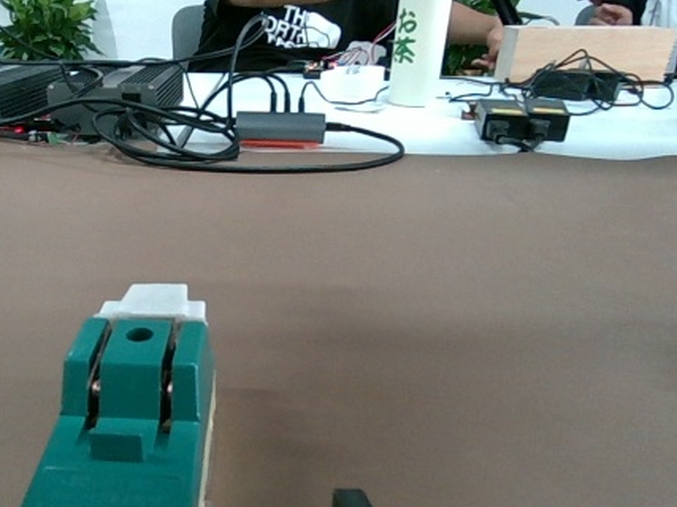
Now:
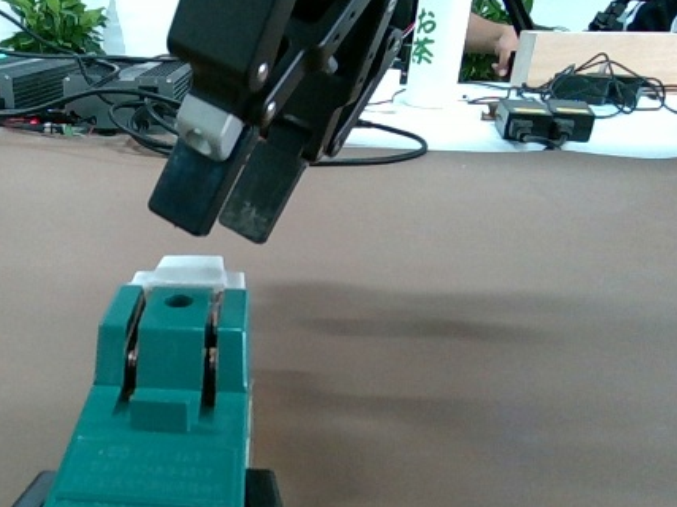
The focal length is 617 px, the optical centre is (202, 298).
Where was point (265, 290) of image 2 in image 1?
[234, 307]
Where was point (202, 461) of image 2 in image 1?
[155, 488]
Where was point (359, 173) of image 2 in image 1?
[335, 180]
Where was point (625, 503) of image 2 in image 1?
out of view
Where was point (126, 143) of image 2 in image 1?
[109, 151]
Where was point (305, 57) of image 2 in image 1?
moved
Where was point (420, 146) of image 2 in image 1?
[397, 150]
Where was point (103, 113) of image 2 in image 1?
[86, 121]
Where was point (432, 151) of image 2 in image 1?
[408, 155]
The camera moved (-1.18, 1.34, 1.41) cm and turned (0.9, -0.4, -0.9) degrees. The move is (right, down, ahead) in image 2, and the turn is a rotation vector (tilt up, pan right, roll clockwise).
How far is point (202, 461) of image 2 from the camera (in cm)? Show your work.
Same point in image 1: (155, 488)
Lens distortion: small
Without the rotation = (155, 488) rotated by (-0.9, 0.4, 0.9) degrees = (156, 498)
Parallax in x = 156 - 202 = -46 px
Pixels from centre = 156 - 202 = -46 px
Depth = (focal length * move right - pixels from centre * move ahead) / parallax = (617 * (-1.18) - (-46) * 1.41) / (-46) = (-728.06 - (-64.86)) / (-46) = -663.2 / (-46) = 14.4 cm
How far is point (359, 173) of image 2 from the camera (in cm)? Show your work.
Same point in image 1: (335, 180)
Lens distortion: small
Without the rotation = (335, 180) rotated by (-0.9, 0.4, 0.9) degrees = (341, 192)
Parallax in y = 192 - 173 = 19 px
Pixels from centre = 192 - 298 = -106 px
Depth = (focal length * move down - pixels from centre * move ahead) / parallax = (617 * 1.34 - (-106) * 1.41) / 19 = (826.78 - (-149.46)) / 19 = 976.24 / 19 = 51.4 cm
